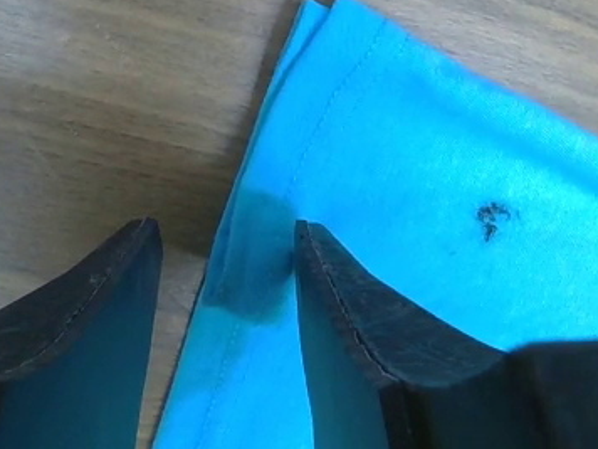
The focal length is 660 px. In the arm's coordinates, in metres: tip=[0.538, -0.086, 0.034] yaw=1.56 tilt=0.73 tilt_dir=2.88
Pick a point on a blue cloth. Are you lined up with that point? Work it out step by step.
Blue cloth: at (383, 143)
Where the gripper would land if it went straight down: (218, 222)
Gap right in the picture ≈ 0.041 m
Gap up in the picture ≈ 0.018 m
Picture right, in the arm's axes = (cos(yaw), sin(yaw)) = (cos(1.56), sin(1.56)) = (0.011, 1.000)
Picture up, in the arm's axes = (-sin(yaw), cos(yaw)) = (-1.000, 0.011)
Move = gap right * picture right + gap up * picture up = 0.041 * (0.011, 1.000) + 0.018 * (-1.000, 0.011) = (-0.018, 0.041) m
Goal = tip + move = (0.538, -0.086) + (-0.018, 0.041) = (0.520, -0.045) m
Distance to move = sqrt((-0.018)^2 + 0.041^2) = 0.045 m
Lined up (within 0.02 m)? 0.045 >= 0.02, so no
